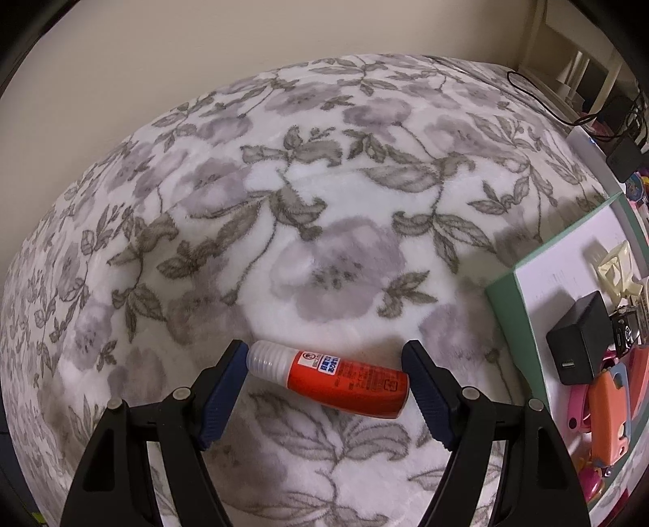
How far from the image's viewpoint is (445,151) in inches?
6.23

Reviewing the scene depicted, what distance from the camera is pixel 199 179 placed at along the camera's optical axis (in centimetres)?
16.9

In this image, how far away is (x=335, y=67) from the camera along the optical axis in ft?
0.719

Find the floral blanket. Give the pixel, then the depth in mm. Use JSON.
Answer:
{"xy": [325, 203], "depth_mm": 148}

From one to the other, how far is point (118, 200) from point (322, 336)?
0.241 metres

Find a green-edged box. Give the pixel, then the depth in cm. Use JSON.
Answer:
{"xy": [503, 292], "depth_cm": 10.4}

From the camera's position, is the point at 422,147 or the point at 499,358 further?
the point at 422,147

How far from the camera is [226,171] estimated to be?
0.168 m

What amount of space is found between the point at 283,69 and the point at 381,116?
16.8 centimetres

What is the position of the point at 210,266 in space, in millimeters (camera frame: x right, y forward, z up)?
(-69, 142, 8)

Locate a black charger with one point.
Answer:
[580, 337]

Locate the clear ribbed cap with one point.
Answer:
(266,359)

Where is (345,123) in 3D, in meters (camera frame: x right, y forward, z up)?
(0.018, 0.175, 0.127)

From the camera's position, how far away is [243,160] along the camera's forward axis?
17.0 cm

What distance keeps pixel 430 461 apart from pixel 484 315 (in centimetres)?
8.7

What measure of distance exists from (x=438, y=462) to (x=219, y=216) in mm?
198

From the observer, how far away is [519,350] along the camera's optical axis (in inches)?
3.83

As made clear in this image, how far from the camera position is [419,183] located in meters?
0.146

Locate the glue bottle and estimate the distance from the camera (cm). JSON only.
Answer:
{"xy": [341, 379], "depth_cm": 9.8}

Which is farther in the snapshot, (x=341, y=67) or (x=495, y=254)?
(x=341, y=67)

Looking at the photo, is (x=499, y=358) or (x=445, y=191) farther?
(x=445, y=191)

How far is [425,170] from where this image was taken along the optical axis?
147 mm
